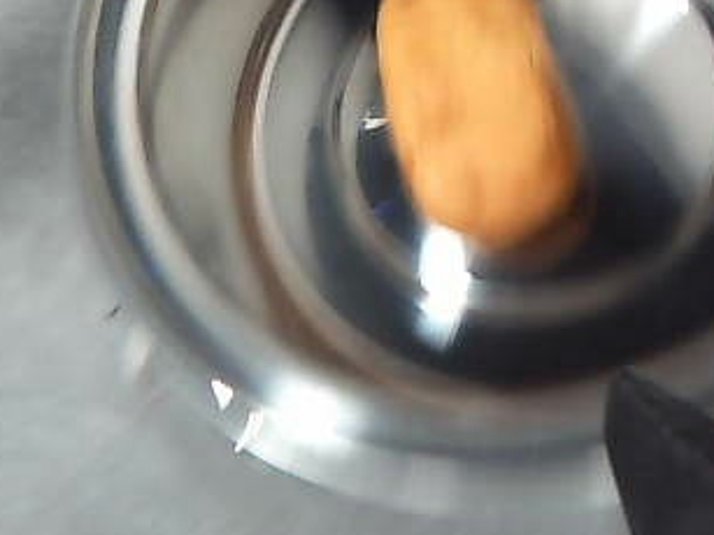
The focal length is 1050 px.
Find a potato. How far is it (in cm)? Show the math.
Pixel: (480, 96)
Edge pixels: (390, 131), (562, 74)
Span in the image = √((562 − 390)² + (131 − 74)²) = 181 px
Physical span ≈ 5.1 cm
Depth = focal length × physical span ÷ span in the image = 1050 × 5.1 ÷ 181 = 29.6 cm
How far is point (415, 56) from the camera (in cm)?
31.0
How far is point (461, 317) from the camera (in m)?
0.347
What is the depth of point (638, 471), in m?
0.114
